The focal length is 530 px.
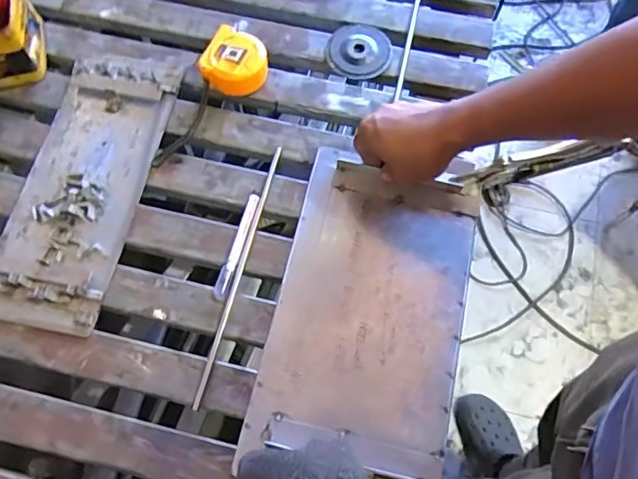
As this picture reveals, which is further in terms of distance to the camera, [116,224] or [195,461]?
[116,224]

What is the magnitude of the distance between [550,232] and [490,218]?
179 mm

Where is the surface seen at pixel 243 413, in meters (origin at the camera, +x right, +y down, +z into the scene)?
(-0.078, 0.178, 0.544)

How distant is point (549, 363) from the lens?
1404 millimetres

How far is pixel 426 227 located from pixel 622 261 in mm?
1178

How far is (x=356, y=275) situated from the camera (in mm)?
594

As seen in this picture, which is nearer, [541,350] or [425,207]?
[425,207]

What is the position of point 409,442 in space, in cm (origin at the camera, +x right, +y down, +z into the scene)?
(9.0, 20.3, 53.1)

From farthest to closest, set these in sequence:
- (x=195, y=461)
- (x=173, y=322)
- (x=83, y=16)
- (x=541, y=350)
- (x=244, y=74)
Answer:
(x=541, y=350)
(x=83, y=16)
(x=244, y=74)
(x=173, y=322)
(x=195, y=461)

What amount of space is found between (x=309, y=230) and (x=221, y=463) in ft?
0.866

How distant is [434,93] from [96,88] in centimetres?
43.3

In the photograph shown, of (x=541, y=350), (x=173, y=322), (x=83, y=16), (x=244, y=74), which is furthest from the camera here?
(x=541, y=350)

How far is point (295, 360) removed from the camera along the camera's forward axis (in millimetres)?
565

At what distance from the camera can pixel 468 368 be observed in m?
1.439

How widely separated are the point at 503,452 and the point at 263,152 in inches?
39.22

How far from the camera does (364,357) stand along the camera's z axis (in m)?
0.564

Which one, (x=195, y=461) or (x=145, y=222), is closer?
(x=195, y=461)

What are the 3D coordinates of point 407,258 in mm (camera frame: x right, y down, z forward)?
(102, 21, 608)

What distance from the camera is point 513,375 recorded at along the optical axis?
140.1 cm

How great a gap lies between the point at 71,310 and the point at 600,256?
56.68 inches

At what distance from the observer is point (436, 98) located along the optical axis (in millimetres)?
710

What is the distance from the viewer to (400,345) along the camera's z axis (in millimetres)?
566

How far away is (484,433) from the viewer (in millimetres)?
1297
